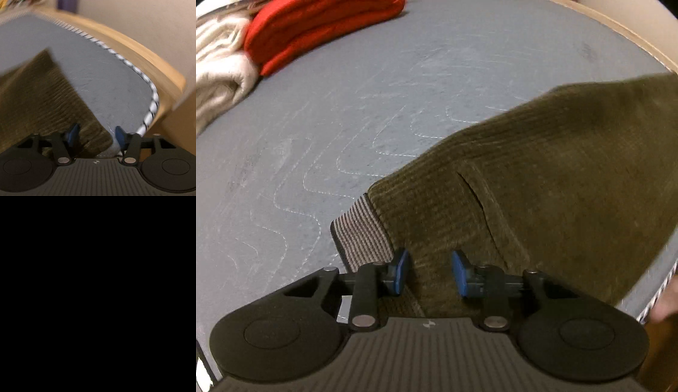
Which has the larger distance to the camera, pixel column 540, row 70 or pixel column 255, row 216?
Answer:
pixel column 540, row 70
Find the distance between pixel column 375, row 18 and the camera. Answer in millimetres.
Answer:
565
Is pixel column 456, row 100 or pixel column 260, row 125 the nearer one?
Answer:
pixel column 456, row 100
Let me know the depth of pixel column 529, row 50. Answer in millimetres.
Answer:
389
